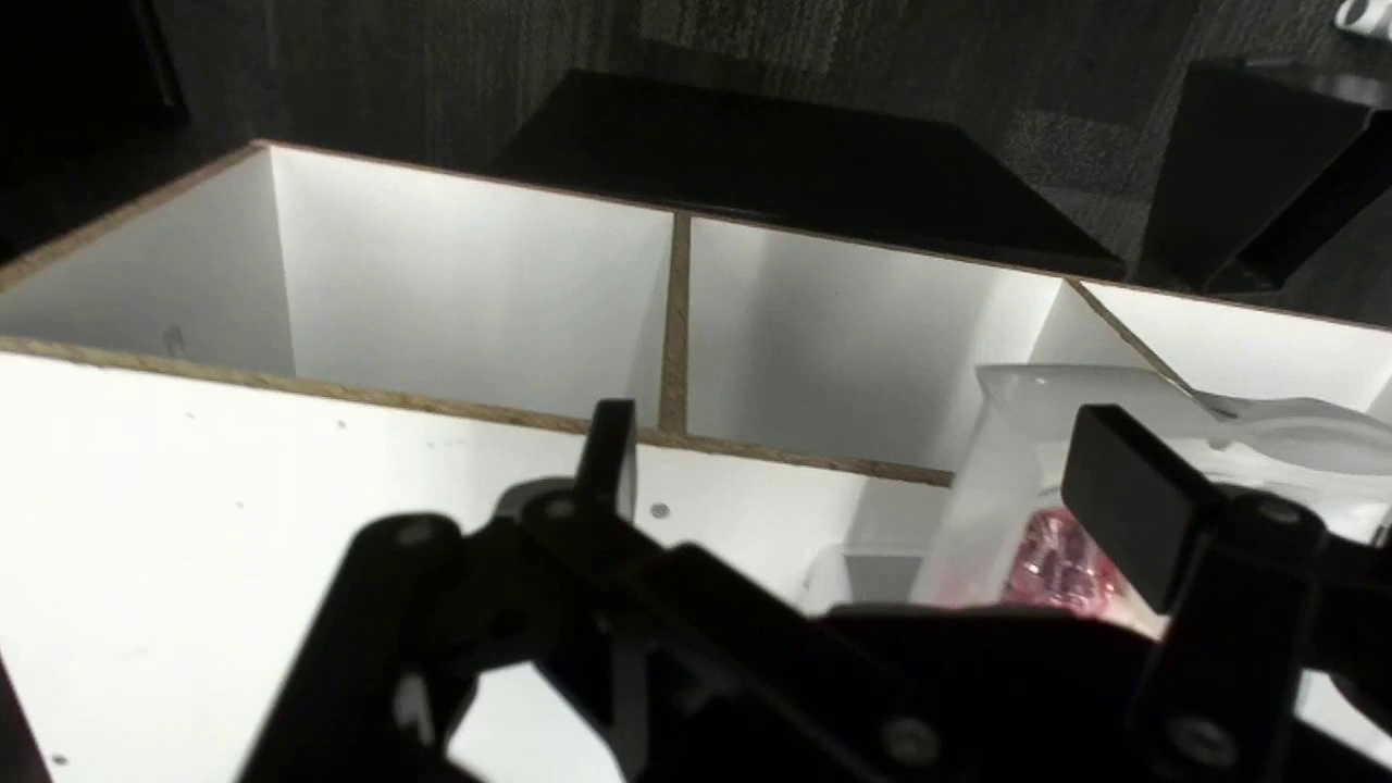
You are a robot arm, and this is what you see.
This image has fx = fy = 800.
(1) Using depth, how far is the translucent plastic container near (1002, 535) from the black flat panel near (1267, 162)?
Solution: 86.3 cm
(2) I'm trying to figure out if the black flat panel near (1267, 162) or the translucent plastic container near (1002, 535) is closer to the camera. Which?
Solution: The translucent plastic container
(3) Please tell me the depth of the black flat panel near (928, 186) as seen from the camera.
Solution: 74.6 cm
